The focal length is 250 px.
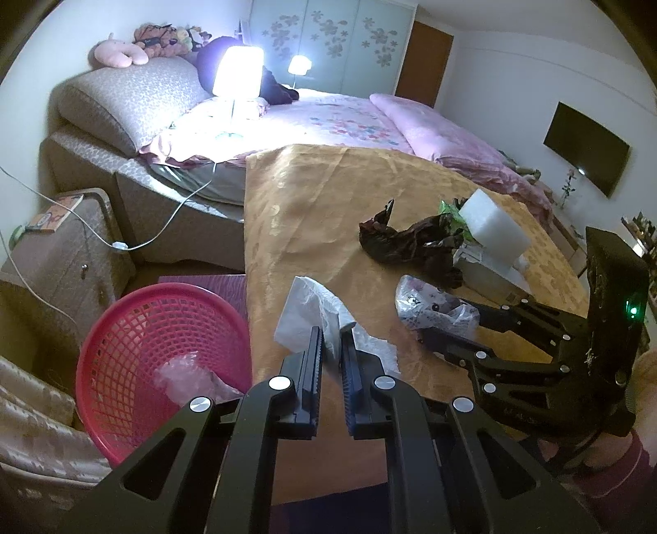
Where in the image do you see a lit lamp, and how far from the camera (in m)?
[237, 74], 0.582 m

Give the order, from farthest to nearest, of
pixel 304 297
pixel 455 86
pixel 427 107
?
pixel 455 86 → pixel 427 107 → pixel 304 297

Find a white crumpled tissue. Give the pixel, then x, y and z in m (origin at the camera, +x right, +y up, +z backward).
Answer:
(304, 308), at (-0.013, -0.018, -0.132)

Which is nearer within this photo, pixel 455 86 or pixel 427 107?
pixel 427 107

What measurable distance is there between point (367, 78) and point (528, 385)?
384.1 centimetres

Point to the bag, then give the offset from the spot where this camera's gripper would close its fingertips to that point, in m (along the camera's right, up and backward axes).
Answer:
[427,300], offset (0.075, 0.015, -0.050)

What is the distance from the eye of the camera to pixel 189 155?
27.26 inches

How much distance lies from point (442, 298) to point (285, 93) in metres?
1.65

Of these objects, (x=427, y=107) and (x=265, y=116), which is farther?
(x=427, y=107)

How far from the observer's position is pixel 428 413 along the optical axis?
0.07 meters

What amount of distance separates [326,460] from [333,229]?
206 millimetres

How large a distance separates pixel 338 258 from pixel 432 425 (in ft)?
0.59

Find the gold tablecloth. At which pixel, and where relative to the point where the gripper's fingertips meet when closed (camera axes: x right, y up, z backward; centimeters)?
[312,213], offset (-1.7, 10.0, -13.8)

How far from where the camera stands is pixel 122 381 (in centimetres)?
20.8

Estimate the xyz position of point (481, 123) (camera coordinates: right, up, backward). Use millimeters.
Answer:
(1996, 1958, -2420)

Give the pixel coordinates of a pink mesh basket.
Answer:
[123,337]

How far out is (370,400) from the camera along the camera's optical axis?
0.07 meters

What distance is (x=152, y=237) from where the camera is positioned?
77.0 centimetres

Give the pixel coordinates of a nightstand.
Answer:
[61,254]

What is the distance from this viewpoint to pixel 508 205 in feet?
1.49

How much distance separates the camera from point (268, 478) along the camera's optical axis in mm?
47

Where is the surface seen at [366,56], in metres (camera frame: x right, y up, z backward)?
(0.525, 2.954, -2.489)

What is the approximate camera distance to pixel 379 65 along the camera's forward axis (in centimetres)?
257.4
